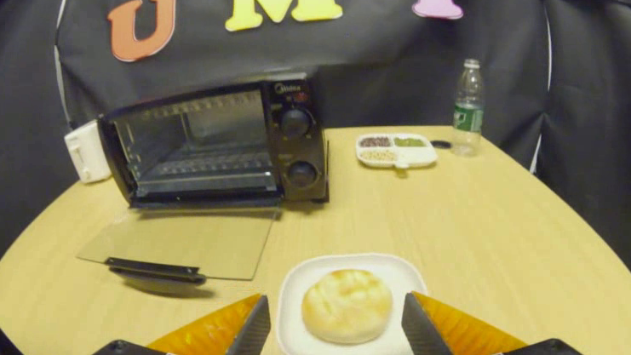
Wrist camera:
the electric oven at column 217, row 141 camera distance ... 57.2 centimetres
farther object (pixel column 390, row 188 | pixel column 477, row 23) ... Pixel column 477, row 23
measured depth of pixel column 174, row 292 ... 25.4 centimetres
